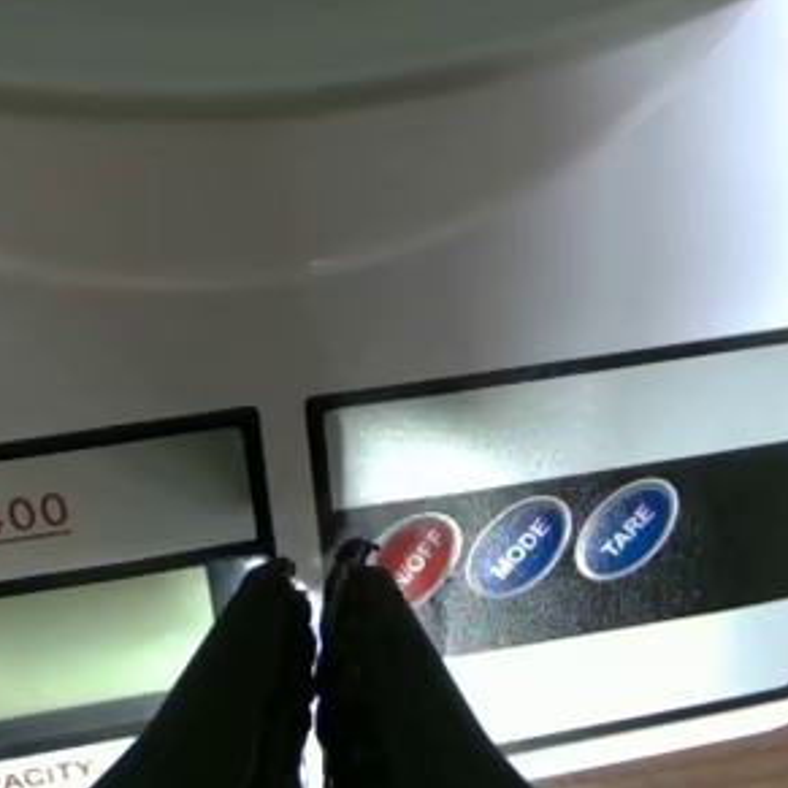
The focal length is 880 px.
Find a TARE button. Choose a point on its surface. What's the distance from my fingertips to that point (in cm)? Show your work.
Where the fingertips would meet: at (314, 621), depth ≈ 9.5 cm
TARE button: at (626, 529), depth ≈ 11.3 cm
Ahead = object depth - fingertip depth = 11.3 - 9.5 = 1.8 cm
Right of the fingertips ≈ 4.0 cm
Down from the fingertips ≈ -0.6 cm
Distance = √(ahead² + right² + down²) = √(1.8² + 4.0² + (-0.6)²) = 4.4 cm
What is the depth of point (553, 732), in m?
0.12
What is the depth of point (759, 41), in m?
0.10
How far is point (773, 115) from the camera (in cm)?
10.4
